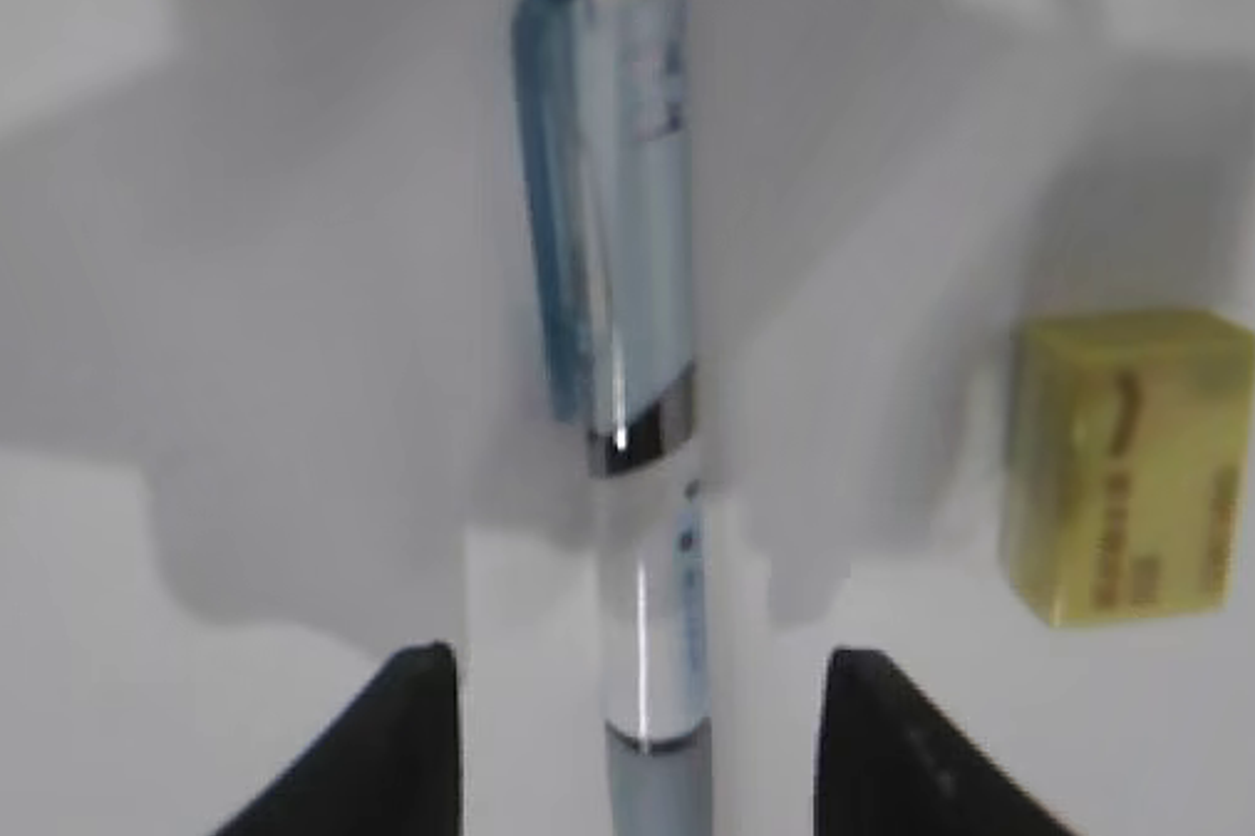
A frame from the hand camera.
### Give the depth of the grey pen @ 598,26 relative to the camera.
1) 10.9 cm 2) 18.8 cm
1

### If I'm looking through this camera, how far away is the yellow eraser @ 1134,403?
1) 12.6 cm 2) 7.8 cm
1

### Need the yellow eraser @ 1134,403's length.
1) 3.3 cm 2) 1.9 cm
1

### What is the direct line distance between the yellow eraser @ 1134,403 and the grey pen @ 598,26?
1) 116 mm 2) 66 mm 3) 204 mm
2

